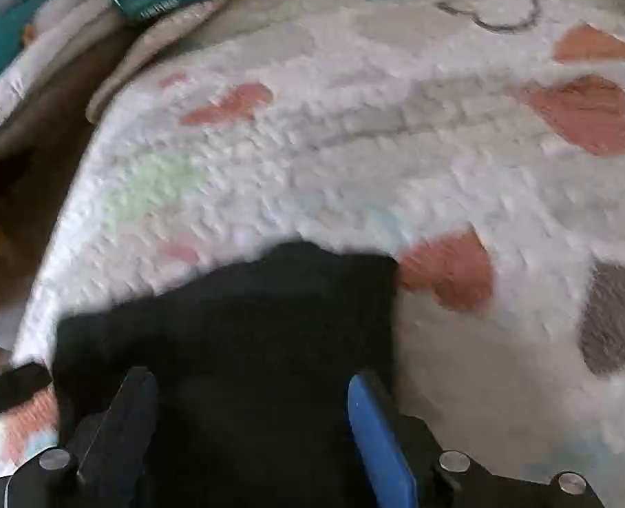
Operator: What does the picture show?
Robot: A gripper is over a piece of black fabric lying on a pale quilted cover with colourful patches.
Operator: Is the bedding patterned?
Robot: Yes, it's patterned.
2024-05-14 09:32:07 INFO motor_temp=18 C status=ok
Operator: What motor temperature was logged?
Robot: The logged motor temperature was 18 °C.
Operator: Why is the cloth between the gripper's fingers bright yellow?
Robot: It isn't yellow; it's black.
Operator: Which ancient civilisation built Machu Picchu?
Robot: Machu Picchu was built by the Inca in the 15th century.
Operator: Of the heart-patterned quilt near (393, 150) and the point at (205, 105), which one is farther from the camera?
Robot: the point at (205, 105)
